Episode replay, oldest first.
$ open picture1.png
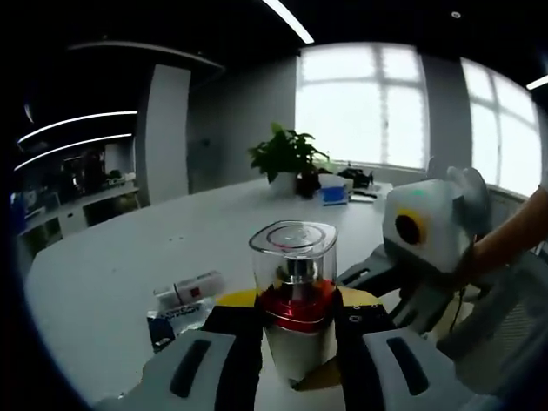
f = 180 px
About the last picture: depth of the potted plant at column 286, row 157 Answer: Around 0.89 meters.
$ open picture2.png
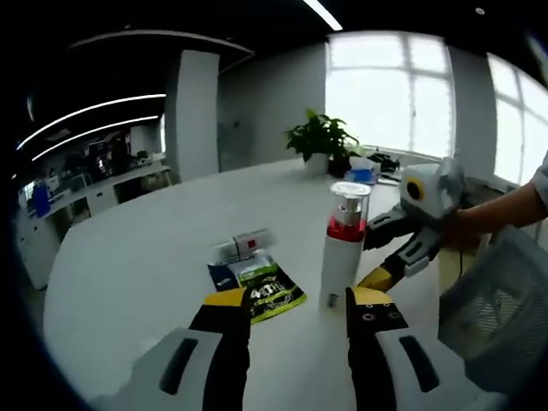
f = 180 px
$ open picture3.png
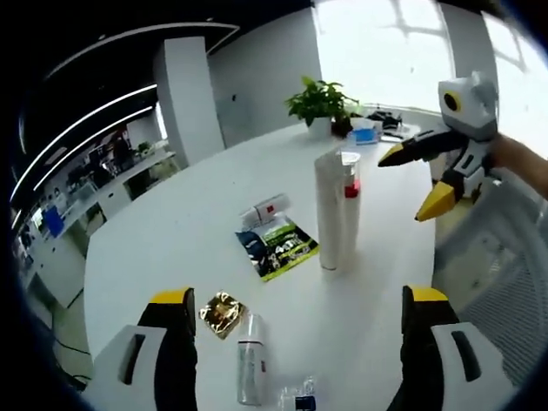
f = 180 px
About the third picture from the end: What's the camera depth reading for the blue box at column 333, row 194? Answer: Around 0.76 meters.
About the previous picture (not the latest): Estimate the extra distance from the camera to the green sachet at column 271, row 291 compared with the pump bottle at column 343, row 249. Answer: Around 0.08 meters.
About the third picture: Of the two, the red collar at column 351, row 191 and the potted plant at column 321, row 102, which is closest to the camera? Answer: The red collar.
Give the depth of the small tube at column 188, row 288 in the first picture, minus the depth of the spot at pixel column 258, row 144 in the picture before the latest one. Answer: -2.70 meters.
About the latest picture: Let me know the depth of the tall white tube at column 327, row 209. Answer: Around 0.18 meters.
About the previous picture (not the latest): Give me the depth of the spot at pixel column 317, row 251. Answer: Around 0.35 meters.
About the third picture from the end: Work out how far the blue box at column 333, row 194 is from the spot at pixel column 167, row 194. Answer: Around 2.48 meters.
